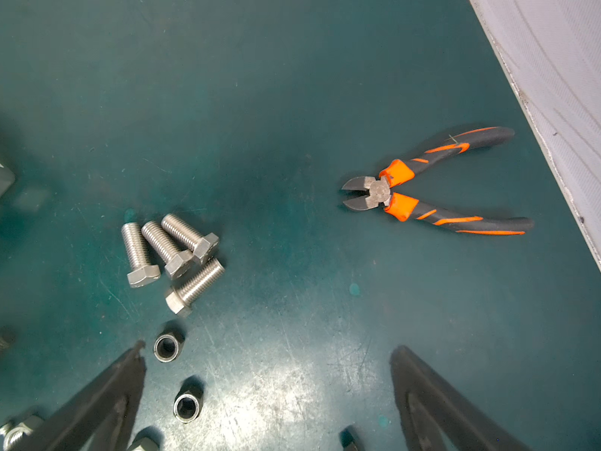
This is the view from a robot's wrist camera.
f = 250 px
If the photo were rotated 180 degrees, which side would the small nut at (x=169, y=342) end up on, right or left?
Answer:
Right.
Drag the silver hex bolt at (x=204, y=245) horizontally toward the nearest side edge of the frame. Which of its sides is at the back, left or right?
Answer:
Right.
